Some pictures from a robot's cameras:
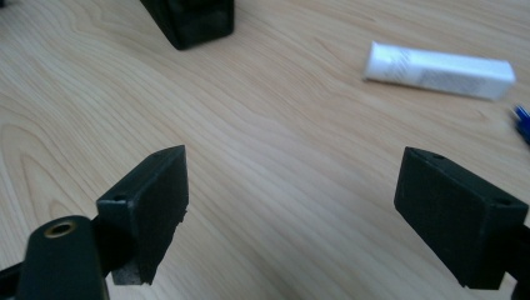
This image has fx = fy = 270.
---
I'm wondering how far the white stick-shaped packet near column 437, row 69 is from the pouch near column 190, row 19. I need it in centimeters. 18.5 cm.
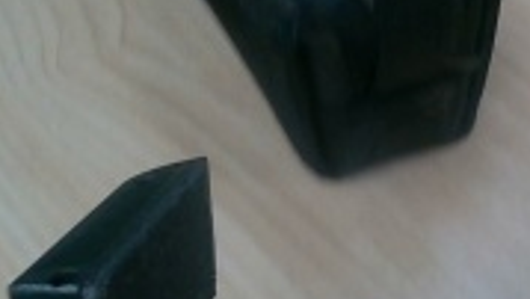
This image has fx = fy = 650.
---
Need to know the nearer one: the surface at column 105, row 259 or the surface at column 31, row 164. The surface at column 105, row 259.
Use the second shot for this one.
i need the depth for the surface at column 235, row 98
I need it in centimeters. 23.6 cm.
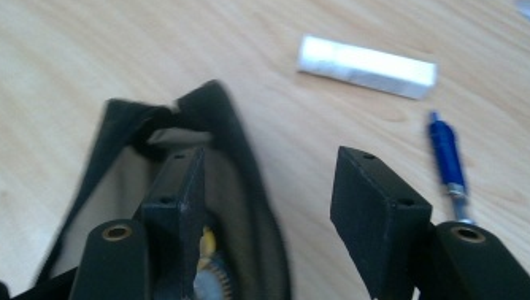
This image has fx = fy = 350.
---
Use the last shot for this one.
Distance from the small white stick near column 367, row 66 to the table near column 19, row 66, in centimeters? 25.7 cm.
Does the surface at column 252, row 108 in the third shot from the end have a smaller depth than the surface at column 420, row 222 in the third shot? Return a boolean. False
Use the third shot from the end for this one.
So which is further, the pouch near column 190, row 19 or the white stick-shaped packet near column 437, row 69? The pouch.
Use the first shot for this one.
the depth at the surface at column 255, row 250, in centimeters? 13.5 cm.
